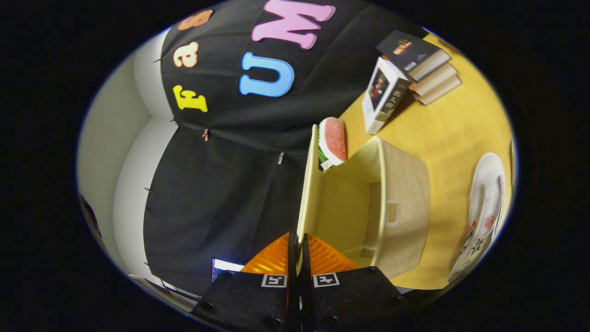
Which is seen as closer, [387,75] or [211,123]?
[387,75]

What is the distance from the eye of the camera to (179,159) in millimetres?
1064

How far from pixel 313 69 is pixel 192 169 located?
4.004 feet

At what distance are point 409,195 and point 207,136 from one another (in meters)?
1.481

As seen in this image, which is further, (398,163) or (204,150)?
(204,150)

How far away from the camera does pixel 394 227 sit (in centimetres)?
14.9

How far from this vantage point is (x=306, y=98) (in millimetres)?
770

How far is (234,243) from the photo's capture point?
0.932 m

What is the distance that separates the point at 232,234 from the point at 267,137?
90.0 cm

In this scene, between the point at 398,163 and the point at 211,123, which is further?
the point at 211,123

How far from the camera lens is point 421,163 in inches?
8.78

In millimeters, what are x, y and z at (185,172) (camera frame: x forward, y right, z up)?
(1036, -973, -7)

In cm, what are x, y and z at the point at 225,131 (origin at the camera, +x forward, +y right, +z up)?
(117.5, -64.2, 41.0)

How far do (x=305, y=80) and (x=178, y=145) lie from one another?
4.305 ft

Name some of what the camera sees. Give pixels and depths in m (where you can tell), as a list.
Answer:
- storage box (405, 207): 0.167 m
- white book (385, 94): 0.302 m
- watermelon slice toy (333, 143): 0.609 m
- yellow counter (451, 133)
- white shoe (484, 203)

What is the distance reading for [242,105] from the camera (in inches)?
34.79

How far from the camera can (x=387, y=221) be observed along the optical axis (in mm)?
148

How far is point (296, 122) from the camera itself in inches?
38.28
